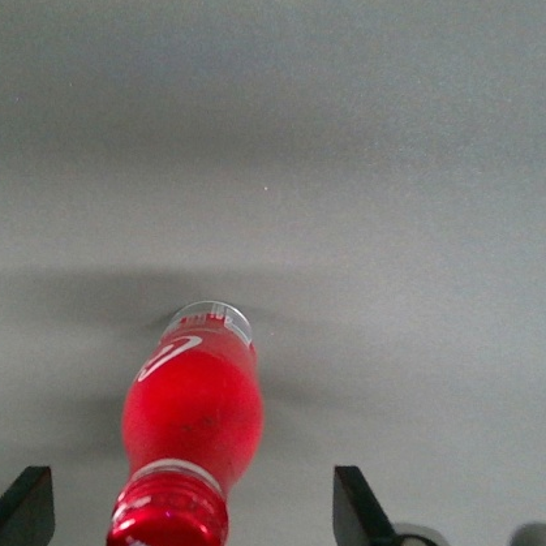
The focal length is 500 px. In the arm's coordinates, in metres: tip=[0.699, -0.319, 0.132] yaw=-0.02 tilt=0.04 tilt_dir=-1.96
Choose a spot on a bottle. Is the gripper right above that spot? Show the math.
Bottle: pixel (193, 418)
Where the gripper would land: (186, 478)
Offset right in the image ≈ 0.003 m
Offset up in the image ≈ 0.021 m
Image right, in the arm's axes = (cos(yaw), sin(yaw)) = (cos(-0.02), sin(-0.02)) = (1.000, -0.020)
Image up, in the arm's axes = (-sin(yaw), cos(yaw)) = (0.020, 1.000)
Move = offset right × image right + offset up × image up = 0.003 × (1.000, -0.020) + 0.021 × (0.020, 1.000) = (0.003, 0.021) m
Target = tip + move = (0.699, -0.319) + (0.003, 0.021) = (0.702, -0.298) m
Distance to move = √(0.003² + 0.021²) = 0.021 m
Lined up (within 0.02 m)? 0.021 ≥ 0.02, so no
